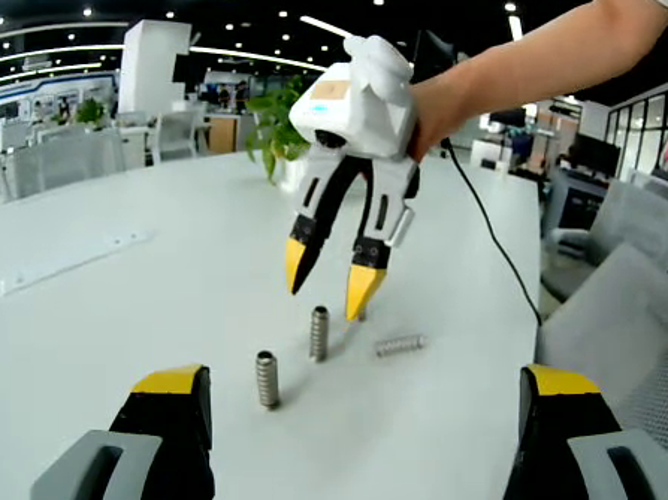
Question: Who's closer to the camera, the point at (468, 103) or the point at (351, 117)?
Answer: The point at (351, 117).

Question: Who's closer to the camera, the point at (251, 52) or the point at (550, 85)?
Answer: The point at (550, 85).

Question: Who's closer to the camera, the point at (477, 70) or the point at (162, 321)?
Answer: The point at (477, 70).

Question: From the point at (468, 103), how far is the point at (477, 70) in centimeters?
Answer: 3.2 centimetres.

